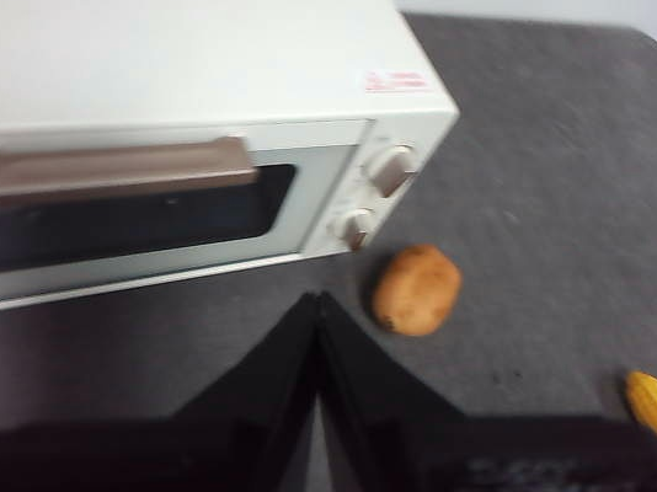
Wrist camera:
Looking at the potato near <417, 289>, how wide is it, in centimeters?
6.2 centimeters.
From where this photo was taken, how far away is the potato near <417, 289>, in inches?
18.1 inches.
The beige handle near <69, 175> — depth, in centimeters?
26.9 centimeters.
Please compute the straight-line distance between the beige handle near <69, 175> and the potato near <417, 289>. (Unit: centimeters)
29.1 centimeters.
